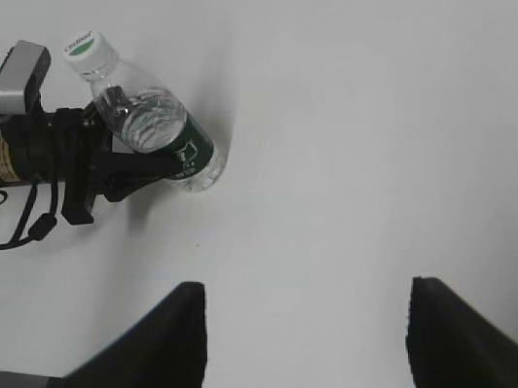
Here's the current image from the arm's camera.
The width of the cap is 1.2 inches.
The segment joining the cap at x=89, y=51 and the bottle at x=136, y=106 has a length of 2.2 inches.
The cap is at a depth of 13.0 inches.
